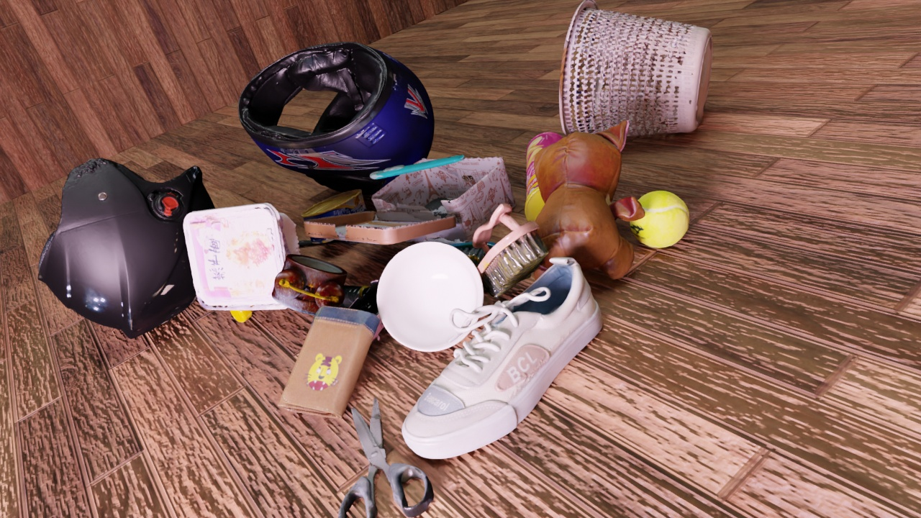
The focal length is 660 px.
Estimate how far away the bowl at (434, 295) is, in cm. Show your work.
Edges: (429, 241), (429, 352)
True size parallel to the image plane: about 12.3 cm
Apparent size = 352 - 241 = 111 px
Depth = focal length * true size / apparent size = 660 * 12.3 / 111 = 73.1 cm
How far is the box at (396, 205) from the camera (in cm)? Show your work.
Edges: (306, 234), (509, 182)
True size parallel to the image plane: about 29.6 cm
Apparent size = sqrt((509 - 306)^2 + (234 - 182)^2) = 210 px
Depth = focal length * true size / apparent size = 660 * 29.6 / 210 = 93.0 cm
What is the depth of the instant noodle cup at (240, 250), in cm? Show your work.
Edges: (187, 252), (298, 252)
True size parallel to the image plane: about 14.9 cm
Apparent size = 298 - 187 = 111 px
Depth = focal length * true size / apparent size = 660 * 14.9 / 111 = 88.6 cm
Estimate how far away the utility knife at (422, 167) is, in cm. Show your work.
Edges: (369, 177), (464, 155)
True size parallel to the image plane: about 14.3 cm
Apparent size = sqrt((464 - 369)^2 + (177 - 155)^2) = 98 px
Depth = focal length * true size / apparent size = 660 * 14.3 / 98 = 96.3 cm
